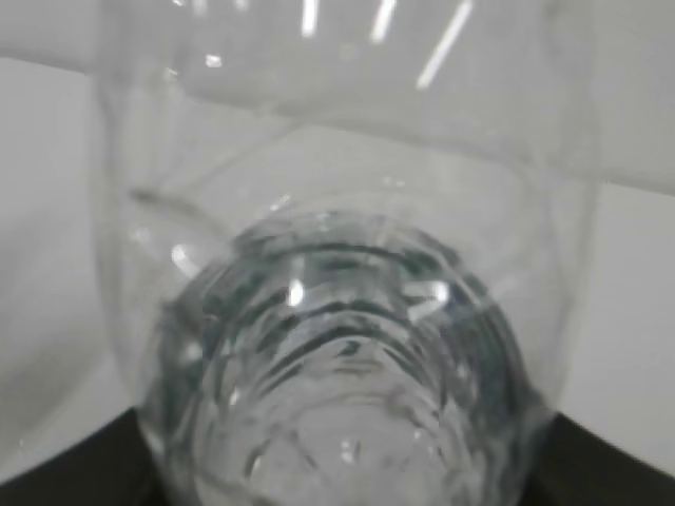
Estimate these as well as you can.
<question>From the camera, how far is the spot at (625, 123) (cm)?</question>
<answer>about 42.2 centimetres</answer>
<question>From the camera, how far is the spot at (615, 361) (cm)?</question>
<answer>about 31.8 centimetres</answer>
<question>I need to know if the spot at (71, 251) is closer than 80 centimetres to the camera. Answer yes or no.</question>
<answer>yes</answer>
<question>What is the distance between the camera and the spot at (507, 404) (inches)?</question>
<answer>about 3.3 inches</answer>
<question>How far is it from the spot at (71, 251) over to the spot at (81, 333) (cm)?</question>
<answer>about 7.9 centimetres</answer>
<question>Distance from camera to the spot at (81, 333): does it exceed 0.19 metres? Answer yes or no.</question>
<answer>yes</answer>
